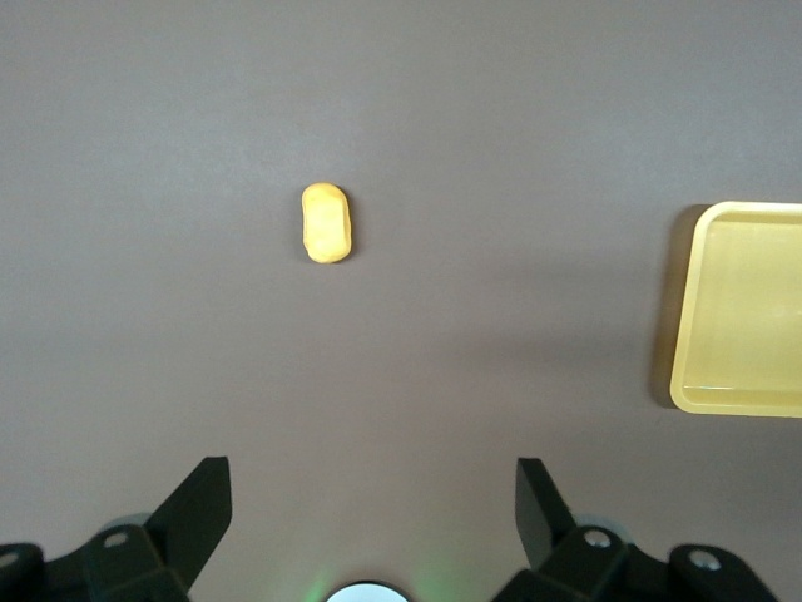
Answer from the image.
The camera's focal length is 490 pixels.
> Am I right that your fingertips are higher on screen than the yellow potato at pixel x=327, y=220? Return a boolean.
False.
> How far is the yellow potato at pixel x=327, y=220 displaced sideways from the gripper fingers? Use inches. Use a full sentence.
The left-right offset of the yellow potato at pixel x=327, y=220 with respect to the end effector is 3.1 inches to the left.
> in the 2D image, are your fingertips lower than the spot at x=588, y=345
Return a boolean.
True.
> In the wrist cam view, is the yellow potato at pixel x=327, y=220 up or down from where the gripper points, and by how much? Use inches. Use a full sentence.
In end-effector coordinates, the vertical delta from the gripper's pointing axis to the yellow potato at pixel x=327, y=220 is 4.9 inches up.
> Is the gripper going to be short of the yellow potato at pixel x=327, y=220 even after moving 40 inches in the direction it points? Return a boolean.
False
